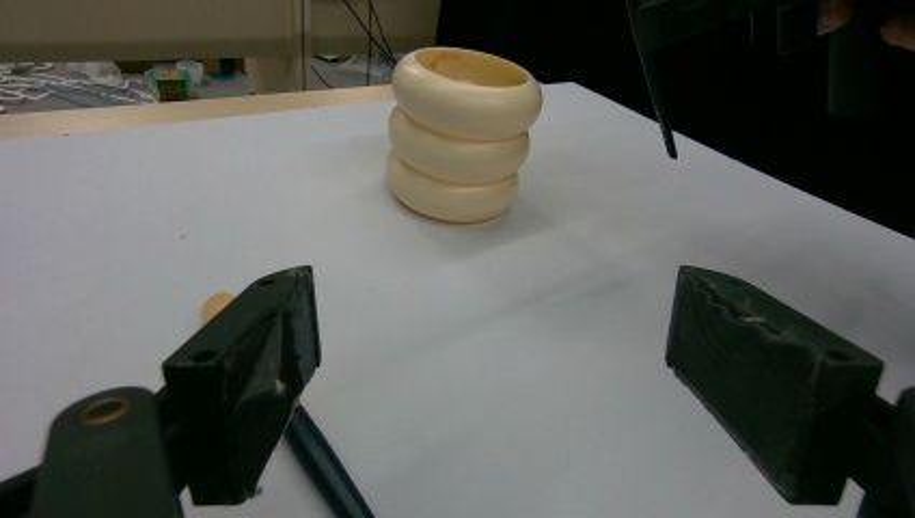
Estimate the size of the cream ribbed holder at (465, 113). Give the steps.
Physical size ≈ 9.8 cm
Edges: (388, 128), (530, 142)
Apparent size = √((530 - 388)² + (142 - 128)²) = 143 px
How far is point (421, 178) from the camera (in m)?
0.322
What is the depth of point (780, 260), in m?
0.378
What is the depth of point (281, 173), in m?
0.359
